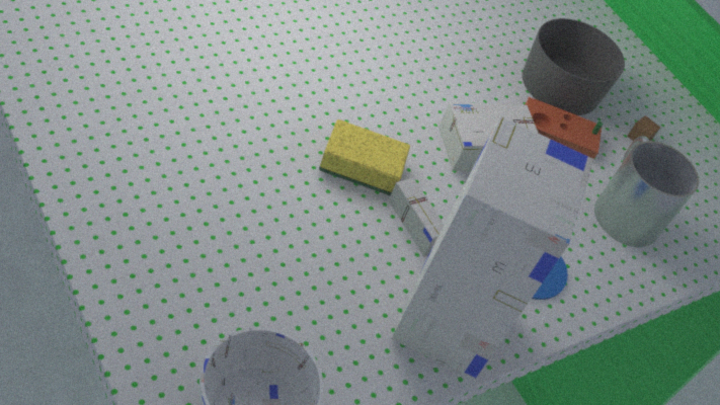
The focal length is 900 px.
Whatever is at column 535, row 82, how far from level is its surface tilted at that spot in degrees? 85
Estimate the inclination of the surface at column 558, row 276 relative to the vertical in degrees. 90
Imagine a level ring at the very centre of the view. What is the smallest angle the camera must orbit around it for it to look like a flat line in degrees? 48
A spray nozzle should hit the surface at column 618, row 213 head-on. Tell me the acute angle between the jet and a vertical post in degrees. 90
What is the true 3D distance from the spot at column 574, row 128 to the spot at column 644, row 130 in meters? 0.107
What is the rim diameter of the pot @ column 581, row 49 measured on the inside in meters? 0.131
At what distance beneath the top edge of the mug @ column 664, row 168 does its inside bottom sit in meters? 0.102
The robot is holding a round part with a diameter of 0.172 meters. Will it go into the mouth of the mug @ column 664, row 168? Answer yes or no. no
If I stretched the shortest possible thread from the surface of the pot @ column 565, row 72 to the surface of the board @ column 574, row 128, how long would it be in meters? 0.011
